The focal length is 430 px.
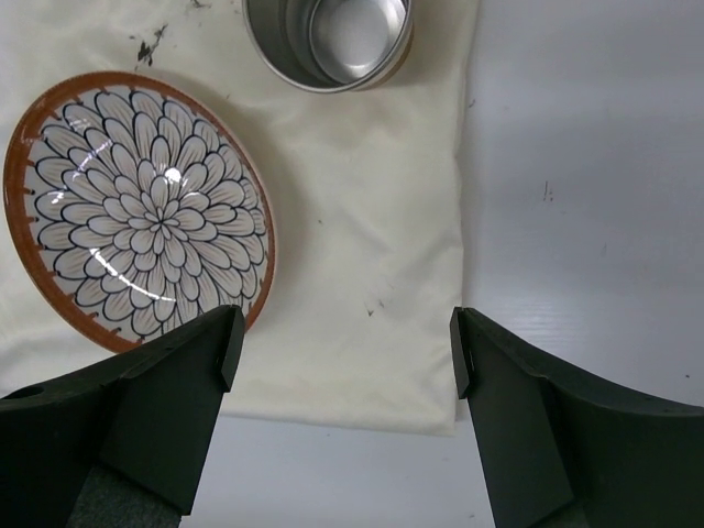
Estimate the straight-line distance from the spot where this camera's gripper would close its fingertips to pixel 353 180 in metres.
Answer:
0.16

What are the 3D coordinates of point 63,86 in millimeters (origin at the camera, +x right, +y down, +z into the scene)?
(-188, -110, 269)

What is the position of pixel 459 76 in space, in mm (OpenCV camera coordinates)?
(58, -111, 258)

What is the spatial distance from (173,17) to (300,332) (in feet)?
0.76

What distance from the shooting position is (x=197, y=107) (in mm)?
261

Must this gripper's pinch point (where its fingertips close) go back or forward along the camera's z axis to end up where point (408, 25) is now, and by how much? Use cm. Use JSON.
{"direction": "forward", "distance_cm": 4.1}

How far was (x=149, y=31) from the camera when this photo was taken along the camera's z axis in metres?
0.28

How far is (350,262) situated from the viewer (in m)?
0.31

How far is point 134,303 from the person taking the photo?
34.0cm

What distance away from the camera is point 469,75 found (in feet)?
0.85

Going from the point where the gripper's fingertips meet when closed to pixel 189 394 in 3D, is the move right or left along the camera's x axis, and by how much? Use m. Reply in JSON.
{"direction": "left", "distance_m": 0.039}

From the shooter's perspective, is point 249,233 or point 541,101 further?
point 249,233

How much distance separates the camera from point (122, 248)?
1.091ft

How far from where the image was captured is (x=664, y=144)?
25.3 cm

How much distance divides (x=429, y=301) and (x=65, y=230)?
0.28m

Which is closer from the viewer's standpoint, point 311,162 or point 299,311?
point 311,162

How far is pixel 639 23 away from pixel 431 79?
116 mm

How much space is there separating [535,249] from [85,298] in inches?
13.22

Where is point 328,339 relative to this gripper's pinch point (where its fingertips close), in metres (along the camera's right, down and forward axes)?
(-0.020, 0.041, 0.184)

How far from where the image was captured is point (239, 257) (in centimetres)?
31.4

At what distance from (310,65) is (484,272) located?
0.17 m

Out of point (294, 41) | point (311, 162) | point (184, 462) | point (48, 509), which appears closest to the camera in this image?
point (48, 509)

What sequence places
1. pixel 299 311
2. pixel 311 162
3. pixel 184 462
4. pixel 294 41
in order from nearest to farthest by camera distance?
1. pixel 184 462
2. pixel 294 41
3. pixel 311 162
4. pixel 299 311

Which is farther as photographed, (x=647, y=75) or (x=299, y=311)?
(x=299, y=311)

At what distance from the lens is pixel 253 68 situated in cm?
27.2

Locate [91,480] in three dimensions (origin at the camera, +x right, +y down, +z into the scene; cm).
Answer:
(-4.6, 3.7, 7.2)

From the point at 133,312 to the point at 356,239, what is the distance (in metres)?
0.19
